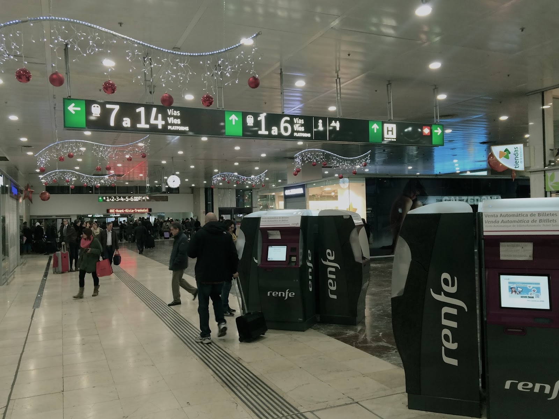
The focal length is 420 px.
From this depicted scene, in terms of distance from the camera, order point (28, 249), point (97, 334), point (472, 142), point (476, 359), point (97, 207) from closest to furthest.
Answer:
point (476, 359), point (97, 334), point (472, 142), point (28, 249), point (97, 207)

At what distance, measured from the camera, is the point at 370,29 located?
250 inches

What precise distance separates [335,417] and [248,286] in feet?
9.87

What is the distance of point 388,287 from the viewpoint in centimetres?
898

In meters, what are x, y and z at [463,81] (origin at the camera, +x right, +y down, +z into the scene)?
(3.96, -2.75, 9.12)

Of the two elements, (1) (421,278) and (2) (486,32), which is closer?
(1) (421,278)

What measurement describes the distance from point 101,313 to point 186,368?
3.46 meters

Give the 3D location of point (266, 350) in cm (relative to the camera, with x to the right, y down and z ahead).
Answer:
(-15, 164, 494)

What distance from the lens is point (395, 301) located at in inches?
135

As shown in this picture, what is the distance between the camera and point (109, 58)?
6980 millimetres

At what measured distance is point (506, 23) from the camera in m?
6.29

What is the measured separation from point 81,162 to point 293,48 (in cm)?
1414

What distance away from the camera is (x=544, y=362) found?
9.16ft

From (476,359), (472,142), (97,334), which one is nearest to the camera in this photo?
(476,359)

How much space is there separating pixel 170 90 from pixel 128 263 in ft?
27.2

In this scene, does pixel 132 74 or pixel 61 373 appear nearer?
pixel 61 373

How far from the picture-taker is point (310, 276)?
592cm

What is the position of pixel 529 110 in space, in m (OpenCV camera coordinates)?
(6.19, -2.44, 10.50)

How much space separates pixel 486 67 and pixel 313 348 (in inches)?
259

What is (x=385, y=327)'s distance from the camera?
19.3 ft

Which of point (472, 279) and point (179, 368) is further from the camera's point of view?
point (179, 368)

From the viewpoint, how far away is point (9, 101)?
9312mm

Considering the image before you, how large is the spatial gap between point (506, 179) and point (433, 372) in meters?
15.6
